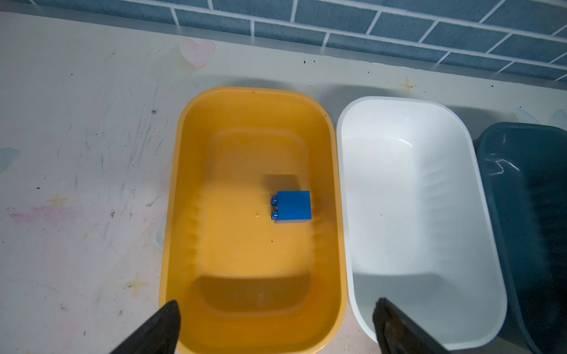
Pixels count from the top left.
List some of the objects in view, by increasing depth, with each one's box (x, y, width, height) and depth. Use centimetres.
blue toy block: [270, 191, 42, 32]; 22.5 cm
yellow plastic bin: [160, 87, 187, 267]; 23.3 cm
white plastic bin: [337, 97, 170, 253]; 26.4 cm

